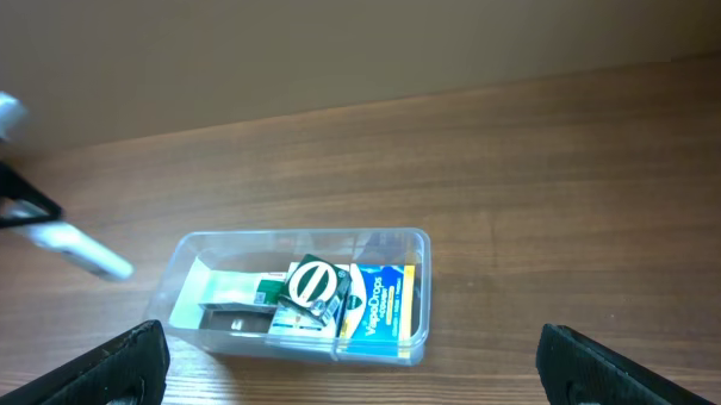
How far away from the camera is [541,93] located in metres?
0.667

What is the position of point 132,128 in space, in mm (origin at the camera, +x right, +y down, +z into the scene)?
(-492, -161, 831)

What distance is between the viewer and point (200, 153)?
2.520 ft

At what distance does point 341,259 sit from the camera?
0.497 metres

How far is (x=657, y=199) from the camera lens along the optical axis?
0.495m

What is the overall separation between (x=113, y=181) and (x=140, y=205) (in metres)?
0.122

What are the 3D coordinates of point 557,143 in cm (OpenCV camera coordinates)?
(30.2, -9.1, 59.0)

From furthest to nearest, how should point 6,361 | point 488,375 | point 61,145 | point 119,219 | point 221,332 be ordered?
point 61,145
point 119,219
point 6,361
point 221,332
point 488,375

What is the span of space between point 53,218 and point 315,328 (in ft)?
0.984

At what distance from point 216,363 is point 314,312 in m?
0.162

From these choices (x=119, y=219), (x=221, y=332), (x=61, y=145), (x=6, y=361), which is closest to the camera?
(x=221, y=332)

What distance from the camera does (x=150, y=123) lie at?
2.687 feet

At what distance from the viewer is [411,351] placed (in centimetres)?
40.4

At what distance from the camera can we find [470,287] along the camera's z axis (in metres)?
0.475

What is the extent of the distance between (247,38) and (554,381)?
2.290 feet

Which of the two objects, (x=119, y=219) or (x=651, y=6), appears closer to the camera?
(x=651, y=6)

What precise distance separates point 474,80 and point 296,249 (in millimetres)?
455

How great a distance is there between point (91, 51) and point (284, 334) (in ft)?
2.079

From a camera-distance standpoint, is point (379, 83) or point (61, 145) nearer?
point (379, 83)

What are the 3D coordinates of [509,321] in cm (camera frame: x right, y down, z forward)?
(17.0, 13.5, 44.0)

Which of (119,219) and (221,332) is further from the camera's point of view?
(119,219)

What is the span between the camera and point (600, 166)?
1.791 ft

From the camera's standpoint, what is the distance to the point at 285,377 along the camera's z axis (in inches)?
17.85
